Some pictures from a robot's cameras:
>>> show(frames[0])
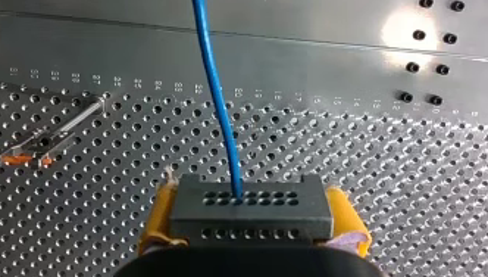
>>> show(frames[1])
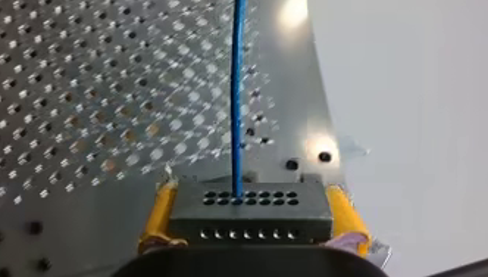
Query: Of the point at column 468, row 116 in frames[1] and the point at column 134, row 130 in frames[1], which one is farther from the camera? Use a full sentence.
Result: Between the point at column 134, row 130 in frames[1] and the point at column 468, row 116 in frames[1], the more distant from the lens is the point at column 468, row 116 in frames[1].
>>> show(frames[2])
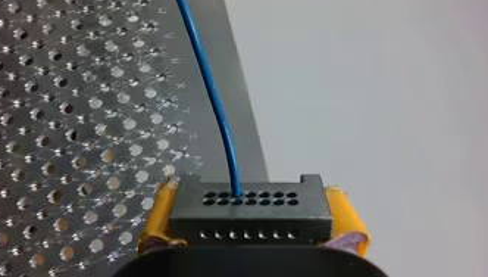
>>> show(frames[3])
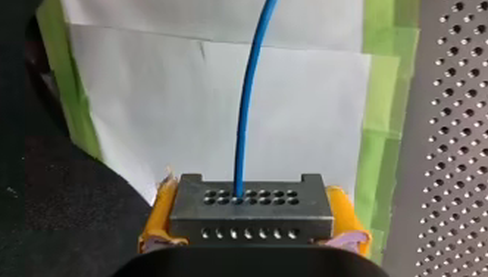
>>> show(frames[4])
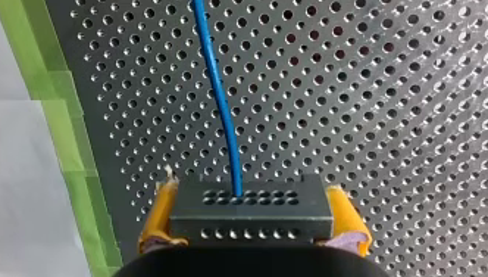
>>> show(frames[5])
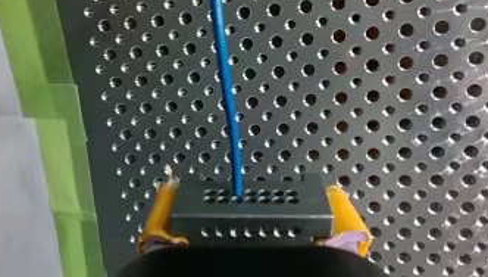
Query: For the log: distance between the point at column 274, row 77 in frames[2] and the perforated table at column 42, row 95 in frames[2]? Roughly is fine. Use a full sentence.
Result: The actual distance between the point at column 274, row 77 in frames[2] and the perforated table at column 42, row 95 in frames[2] is close to 7 in.
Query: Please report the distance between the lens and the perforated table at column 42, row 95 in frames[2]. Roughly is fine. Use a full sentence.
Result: The z-distance from the camera to the perforated table at column 42, row 95 in frames[2] is 12 in.
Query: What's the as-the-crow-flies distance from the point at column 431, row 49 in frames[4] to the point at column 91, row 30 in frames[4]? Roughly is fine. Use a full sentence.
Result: A string stretched from the point at column 431, row 49 in frames[4] to the point at column 91, row 30 in frames[4] would measure 12 in.
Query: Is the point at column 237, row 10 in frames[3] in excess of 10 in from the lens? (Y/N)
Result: Y
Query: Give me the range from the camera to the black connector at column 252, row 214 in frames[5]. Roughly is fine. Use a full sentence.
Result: Along the camera's viewing axis, the black connector at column 252, row 214 in frames[5] is 4 in out.
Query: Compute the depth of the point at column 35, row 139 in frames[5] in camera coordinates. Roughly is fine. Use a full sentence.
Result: Along the camera's viewing axis, the point at column 35, row 139 in frames[5] is 14 in out.
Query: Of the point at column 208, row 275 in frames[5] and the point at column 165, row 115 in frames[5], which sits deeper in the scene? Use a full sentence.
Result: Between the point at column 165, row 115 in frames[5] and the point at column 208, row 275 in frames[5], the one that lies farther from the camera is the point at column 165, row 115 in frames[5].
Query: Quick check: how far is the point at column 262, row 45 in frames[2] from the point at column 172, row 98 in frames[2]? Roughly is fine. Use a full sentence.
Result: Measured in 3D, the distance from the point at column 262, row 45 in frames[2] to the point at column 172, row 98 in frames[2] is 4 in.
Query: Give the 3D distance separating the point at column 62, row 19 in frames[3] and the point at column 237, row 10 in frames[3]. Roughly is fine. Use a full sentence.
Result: Measured point to point, the point at column 62, row 19 in frames[3] and the point at column 237, row 10 in frames[3] are 10 in apart.
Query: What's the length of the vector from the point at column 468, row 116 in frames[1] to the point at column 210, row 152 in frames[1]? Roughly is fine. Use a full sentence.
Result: The vector from the point at column 468, row 116 in frames[1] to the point at column 210, row 152 in frames[1] has a length of 10 in.
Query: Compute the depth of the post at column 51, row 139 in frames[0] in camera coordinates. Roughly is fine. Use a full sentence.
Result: Looking through the camera, the post at column 51, row 139 in frames[0] is about 13 in away.
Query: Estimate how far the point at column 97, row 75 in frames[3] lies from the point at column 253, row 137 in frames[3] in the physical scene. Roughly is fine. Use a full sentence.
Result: Taking depth into account, the point at column 253, row 137 in frames[3] and the point at column 97, row 75 in frames[3] are 9 in apart.
